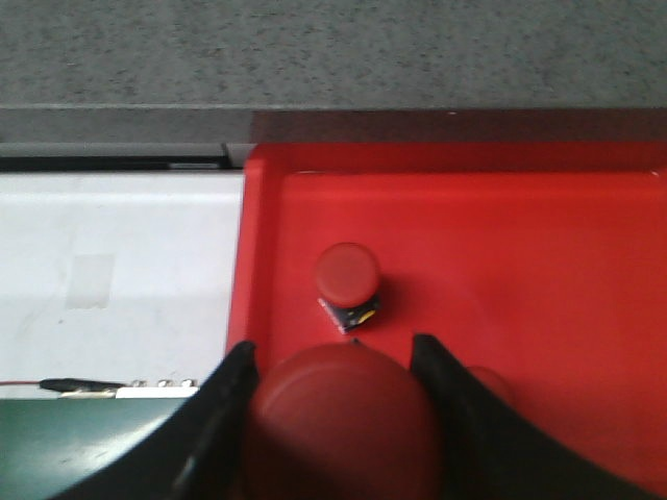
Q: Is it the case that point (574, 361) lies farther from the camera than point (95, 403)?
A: Yes
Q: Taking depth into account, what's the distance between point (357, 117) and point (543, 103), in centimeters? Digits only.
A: 11.0
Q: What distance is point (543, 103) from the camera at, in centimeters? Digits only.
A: 30.6
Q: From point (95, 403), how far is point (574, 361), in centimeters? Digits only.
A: 28.8
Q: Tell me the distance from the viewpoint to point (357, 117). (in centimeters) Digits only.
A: 31.7
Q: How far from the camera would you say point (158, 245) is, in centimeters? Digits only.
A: 38.3
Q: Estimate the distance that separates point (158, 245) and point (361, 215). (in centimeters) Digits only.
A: 15.2
